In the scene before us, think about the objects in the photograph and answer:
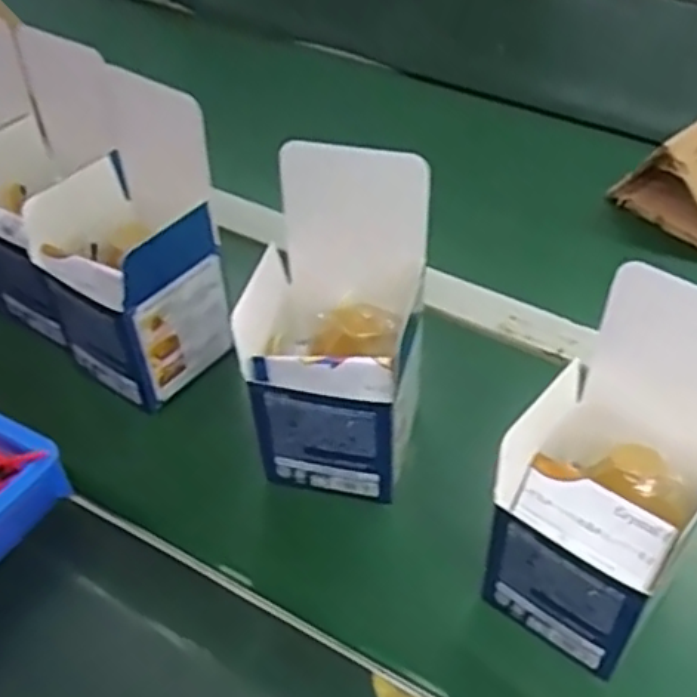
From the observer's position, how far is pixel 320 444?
1.551 ft

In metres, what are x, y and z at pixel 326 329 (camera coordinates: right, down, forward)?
(-0.012, -0.011, 0.472)

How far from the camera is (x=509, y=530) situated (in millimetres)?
388

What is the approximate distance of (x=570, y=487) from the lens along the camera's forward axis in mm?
392

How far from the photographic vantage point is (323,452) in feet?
1.570

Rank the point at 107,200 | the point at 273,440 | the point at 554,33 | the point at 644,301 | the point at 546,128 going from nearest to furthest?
the point at 644,301
the point at 273,440
the point at 107,200
the point at 546,128
the point at 554,33

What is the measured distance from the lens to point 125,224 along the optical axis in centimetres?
56.4

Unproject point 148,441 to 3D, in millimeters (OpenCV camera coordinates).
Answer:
(-135, 63, 564)

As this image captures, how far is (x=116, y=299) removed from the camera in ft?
1.596

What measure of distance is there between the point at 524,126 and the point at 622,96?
317mm

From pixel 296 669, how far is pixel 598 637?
6.00 inches

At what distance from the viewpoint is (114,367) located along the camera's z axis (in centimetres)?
55.2

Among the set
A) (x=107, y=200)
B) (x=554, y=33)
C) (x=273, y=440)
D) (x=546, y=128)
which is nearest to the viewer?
(x=273, y=440)

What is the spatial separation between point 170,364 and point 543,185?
36.3cm

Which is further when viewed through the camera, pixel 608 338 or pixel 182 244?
pixel 182 244

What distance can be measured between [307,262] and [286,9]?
2.436 ft

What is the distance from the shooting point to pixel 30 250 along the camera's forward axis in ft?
1.728

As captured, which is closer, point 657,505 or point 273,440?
point 657,505

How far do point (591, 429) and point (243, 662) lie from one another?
0.717 ft

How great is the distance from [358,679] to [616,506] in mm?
157

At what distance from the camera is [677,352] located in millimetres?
370

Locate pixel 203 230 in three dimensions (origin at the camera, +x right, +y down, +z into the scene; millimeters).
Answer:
(-89, -72, 518)

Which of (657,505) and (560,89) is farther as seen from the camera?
(560,89)
